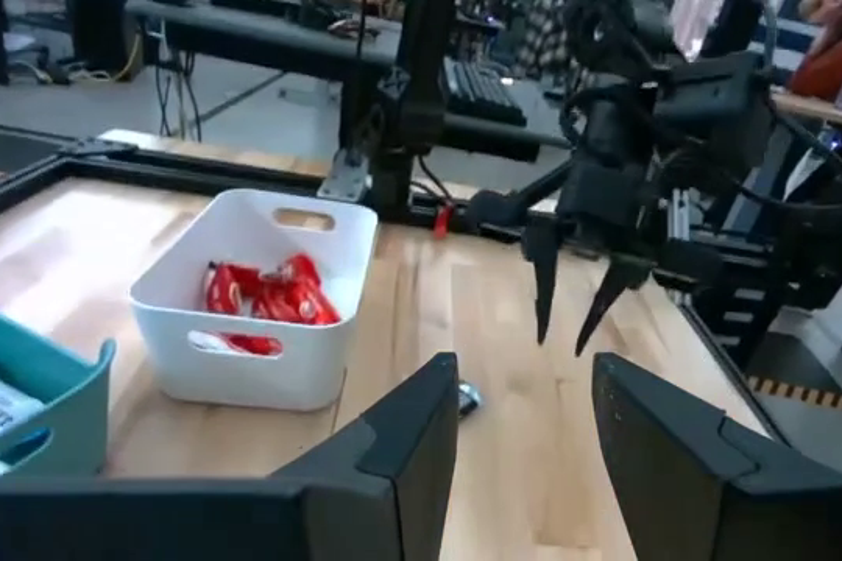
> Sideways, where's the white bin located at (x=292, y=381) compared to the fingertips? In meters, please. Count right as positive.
-0.136
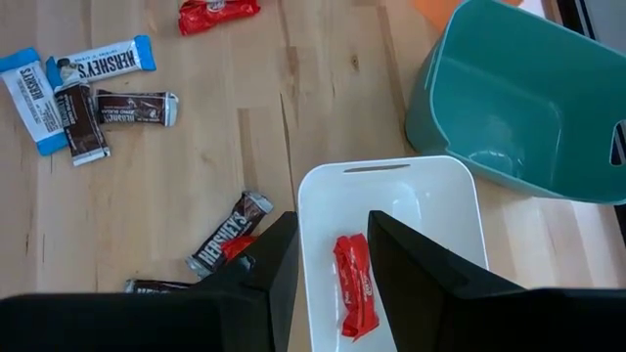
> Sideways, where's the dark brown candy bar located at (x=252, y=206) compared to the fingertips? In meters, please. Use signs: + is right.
-0.063
